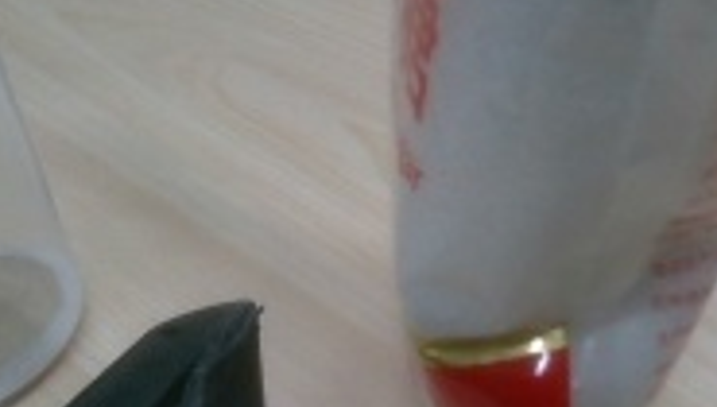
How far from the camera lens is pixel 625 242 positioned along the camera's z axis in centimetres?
11.0

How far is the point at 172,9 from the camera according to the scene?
0.387 metres

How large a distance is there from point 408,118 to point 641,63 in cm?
3.5

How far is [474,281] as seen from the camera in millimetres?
120

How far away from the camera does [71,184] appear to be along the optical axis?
0.285 metres

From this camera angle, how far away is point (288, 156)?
28.5 cm

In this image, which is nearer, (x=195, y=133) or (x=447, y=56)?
(x=447, y=56)

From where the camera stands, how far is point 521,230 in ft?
0.364

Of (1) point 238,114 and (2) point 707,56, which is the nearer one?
(2) point 707,56

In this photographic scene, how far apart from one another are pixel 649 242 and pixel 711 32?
0.031 meters

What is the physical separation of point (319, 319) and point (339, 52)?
151mm

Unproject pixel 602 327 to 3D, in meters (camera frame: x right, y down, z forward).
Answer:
(0.036, 0.018, 0.119)

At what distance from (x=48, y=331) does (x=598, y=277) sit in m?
0.140

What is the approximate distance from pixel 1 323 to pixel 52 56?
0.618ft

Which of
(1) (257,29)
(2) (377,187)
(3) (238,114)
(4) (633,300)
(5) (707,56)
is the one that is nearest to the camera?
(5) (707,56)

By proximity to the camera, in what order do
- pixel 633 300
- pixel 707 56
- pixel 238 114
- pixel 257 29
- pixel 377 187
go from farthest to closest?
pixel 257 29 → pixel 238 114 → pixel 377 187 → pixel 633 300 → pixel 707 56

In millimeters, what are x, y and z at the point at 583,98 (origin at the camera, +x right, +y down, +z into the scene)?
(26, -12, 97)

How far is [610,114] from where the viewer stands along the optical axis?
9.8 cm

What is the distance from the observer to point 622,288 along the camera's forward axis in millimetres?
116

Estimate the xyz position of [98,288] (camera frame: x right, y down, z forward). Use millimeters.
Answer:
(-68, 24, 239)

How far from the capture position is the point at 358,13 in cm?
37.0

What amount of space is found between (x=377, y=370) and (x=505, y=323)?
0.087m

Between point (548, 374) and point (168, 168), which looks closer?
point (548, 374)
